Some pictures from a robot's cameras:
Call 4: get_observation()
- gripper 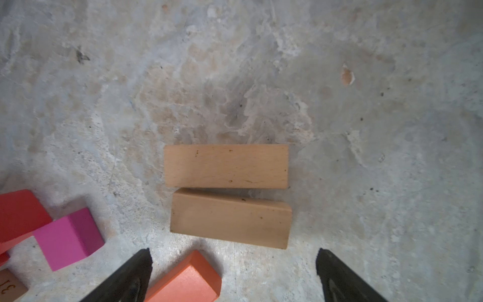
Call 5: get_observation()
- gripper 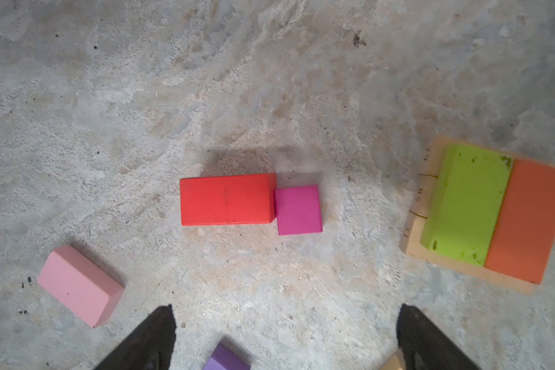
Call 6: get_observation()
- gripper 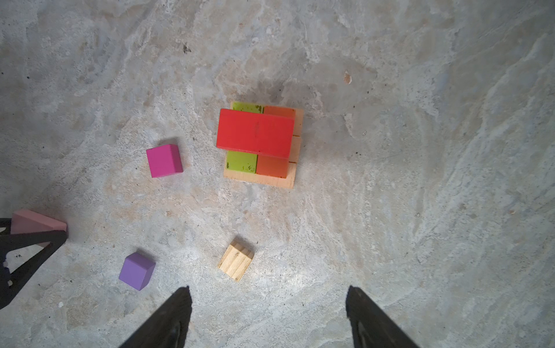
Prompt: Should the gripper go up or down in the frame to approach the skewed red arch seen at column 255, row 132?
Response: up

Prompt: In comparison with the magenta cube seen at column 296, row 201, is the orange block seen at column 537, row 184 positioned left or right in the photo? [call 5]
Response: right

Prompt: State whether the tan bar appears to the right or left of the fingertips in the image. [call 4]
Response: left

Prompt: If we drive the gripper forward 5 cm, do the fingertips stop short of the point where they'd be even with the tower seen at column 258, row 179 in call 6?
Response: yes

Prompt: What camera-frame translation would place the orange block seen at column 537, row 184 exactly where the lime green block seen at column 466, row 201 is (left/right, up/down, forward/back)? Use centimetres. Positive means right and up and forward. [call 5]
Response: (-3.5, -0.9, 0.5)

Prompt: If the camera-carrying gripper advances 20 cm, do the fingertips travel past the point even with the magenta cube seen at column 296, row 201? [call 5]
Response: yes

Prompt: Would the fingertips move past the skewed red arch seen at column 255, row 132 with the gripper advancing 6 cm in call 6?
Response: no

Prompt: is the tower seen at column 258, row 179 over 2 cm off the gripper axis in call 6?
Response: no

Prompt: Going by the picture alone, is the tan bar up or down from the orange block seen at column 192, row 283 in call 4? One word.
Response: up

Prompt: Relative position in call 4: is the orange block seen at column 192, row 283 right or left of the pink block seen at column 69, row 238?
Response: right

